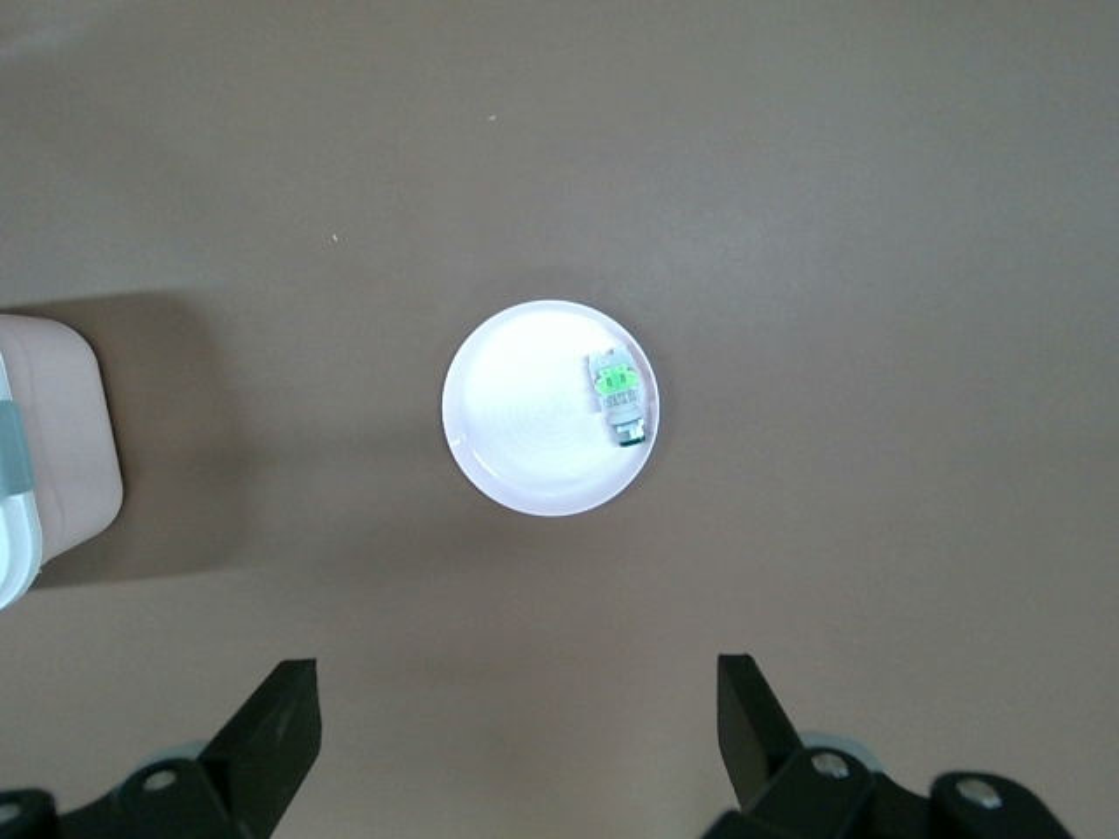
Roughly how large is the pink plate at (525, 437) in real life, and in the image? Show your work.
Actual size ≈ 18.6 cm
Opposite edges: (441, 408), (660, 408)
Size in pixels = 660 - 441 = 219 px
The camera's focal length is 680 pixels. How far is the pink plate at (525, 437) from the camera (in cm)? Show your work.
Distance from the camera = focal length · actual size / size in pixels = 680 · 18.6 / 219 = 57.8 cm
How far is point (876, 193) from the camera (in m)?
0.56
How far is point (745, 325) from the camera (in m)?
0.57
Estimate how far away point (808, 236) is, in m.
0.56
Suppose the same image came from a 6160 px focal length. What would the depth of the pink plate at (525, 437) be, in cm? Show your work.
Distance from the camera = focal length · actual size / size in pixels = 6160 · 18.6 / 219 = 523.2 cm
